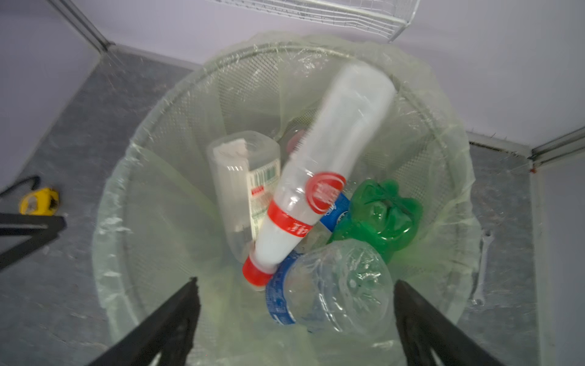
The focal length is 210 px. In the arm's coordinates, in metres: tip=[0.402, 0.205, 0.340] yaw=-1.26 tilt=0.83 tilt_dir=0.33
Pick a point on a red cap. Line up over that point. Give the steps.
Red cap: pixel (257, 277)
Spot straight below the gripper: (297, 267)
Offset right in the image ~ -0.037 m
Offset up in the image ~ -0.001 m
Image right, in the arm's axes = (cos(yaw), sin(yaw)) = (cos(-1.26), sin(-1.26)) = (0.306, -0.952)
Image up, in the arm's axes = (-sin(yaw), cos(yaw)) = (0.952, 0.306)
Move = offset right * image right + offset up * image up = -0.037 * (0.306, -0.952) + (-0.001) * (0.952, 0.306) = (-0.012, 0.035) m
Target = tip + move = (0.402, 0.205) + (-0.012, 0.035) = (0.390, 0.240) m
Distance to move = sqrt((-0.012)**2 + 0.035**2) = 0.037 m
Lined up already (within 0.02 m)? 0.037 >= 0.02, so no
